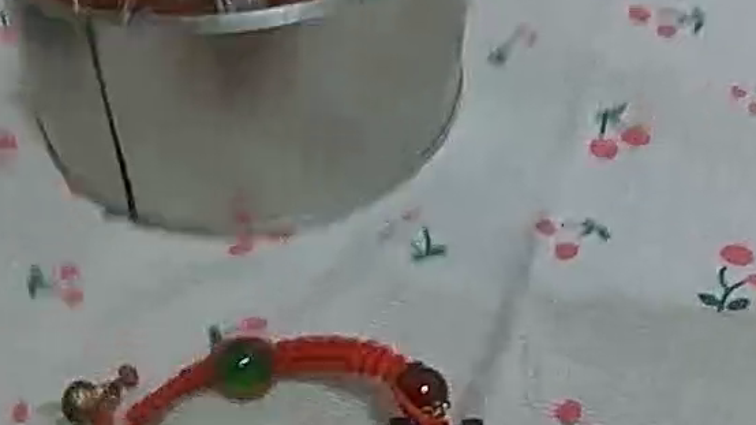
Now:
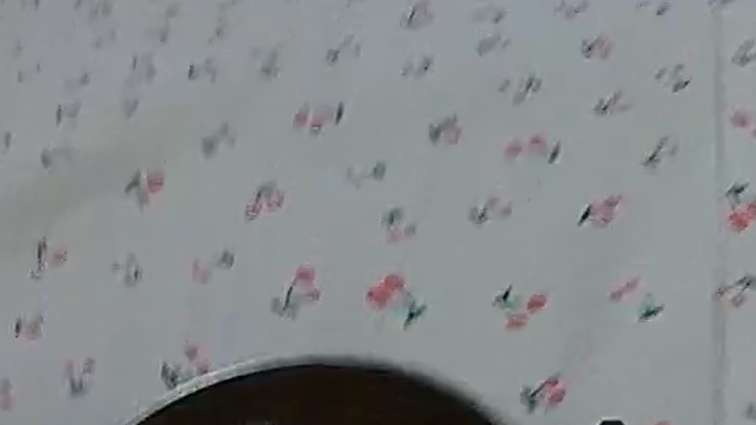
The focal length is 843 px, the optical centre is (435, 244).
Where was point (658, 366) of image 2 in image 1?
out of view
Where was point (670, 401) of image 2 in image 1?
out of view
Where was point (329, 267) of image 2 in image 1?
out of view
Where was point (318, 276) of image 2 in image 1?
out of view
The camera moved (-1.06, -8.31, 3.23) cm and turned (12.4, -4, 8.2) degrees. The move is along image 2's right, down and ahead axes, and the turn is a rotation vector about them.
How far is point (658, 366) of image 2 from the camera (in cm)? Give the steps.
Same point in image 1: out of view, so can't triangulate
Depth ≈ 20.6 cm
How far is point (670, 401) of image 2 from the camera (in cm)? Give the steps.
Same point in image 1: out of view, so can't triangulate
Depth ≈ 19.8 cm
